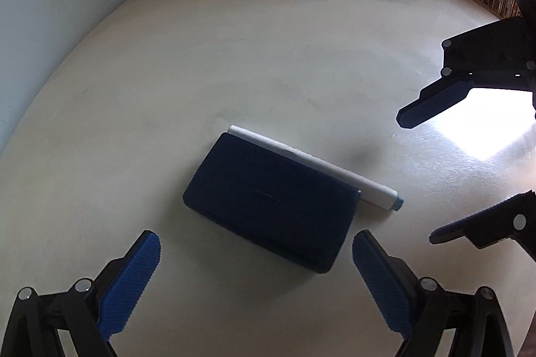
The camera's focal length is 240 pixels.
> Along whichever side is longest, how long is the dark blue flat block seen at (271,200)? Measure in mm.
87 mm
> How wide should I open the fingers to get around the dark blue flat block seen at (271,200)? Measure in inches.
1.9 in
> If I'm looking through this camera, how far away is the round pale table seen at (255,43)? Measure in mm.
200 mm
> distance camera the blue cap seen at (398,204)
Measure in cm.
12.9 cm
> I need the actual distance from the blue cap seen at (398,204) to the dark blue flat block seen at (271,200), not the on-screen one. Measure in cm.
8.0 cm
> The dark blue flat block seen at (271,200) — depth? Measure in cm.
12.2 cm
